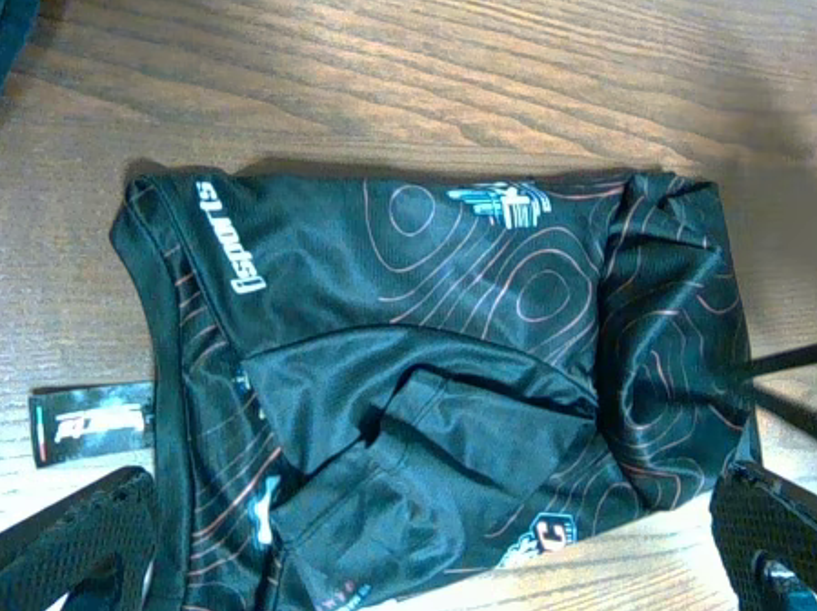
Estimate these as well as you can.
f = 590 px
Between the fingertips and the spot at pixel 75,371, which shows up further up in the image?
the spot at pixel 75,371
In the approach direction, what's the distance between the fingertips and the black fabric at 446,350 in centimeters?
20.2
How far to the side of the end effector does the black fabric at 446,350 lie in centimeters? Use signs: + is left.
-0.5
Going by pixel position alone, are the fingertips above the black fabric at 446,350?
no
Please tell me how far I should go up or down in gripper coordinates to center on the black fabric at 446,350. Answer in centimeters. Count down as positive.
10.0
